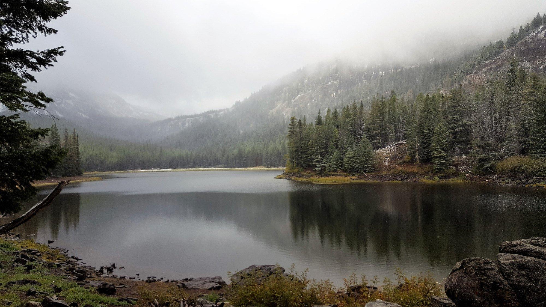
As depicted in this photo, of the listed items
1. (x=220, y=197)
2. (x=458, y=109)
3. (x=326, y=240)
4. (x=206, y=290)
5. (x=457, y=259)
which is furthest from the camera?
(x=458, y=109)

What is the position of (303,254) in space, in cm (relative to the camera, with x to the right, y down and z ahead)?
(233, 768, 2002)

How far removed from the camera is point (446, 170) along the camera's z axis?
67375 millimetres

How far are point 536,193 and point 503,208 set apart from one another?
18069 mm

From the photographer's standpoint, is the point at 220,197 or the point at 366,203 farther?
the point at 220,197

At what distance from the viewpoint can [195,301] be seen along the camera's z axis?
402 inches

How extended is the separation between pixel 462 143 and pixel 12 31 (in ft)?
295

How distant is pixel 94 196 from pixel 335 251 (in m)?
55.0

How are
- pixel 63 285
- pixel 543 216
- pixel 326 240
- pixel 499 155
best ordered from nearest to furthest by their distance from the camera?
pixel 63 285
pixel 326 240
pixel 543 216
pixel 499 155

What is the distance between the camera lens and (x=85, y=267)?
58.6 feet

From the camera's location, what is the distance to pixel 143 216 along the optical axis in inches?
1389

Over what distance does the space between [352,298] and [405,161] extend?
75.0 meters

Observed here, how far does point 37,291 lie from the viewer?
32.1 ft

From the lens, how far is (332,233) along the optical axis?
24.8 meters

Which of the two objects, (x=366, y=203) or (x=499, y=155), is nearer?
(x=366, y=203)

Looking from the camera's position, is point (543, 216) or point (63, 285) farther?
point (543, 216)

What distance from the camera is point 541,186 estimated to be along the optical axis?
162 feet

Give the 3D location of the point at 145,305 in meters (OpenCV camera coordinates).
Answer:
(-4.70, 5.59, 9.70)

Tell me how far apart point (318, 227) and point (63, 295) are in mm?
21359

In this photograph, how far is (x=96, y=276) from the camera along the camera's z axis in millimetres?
15680

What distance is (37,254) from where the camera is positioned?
17.7 meters

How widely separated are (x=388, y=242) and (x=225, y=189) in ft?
155

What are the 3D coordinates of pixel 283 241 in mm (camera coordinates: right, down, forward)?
(920, 7902, 23719)
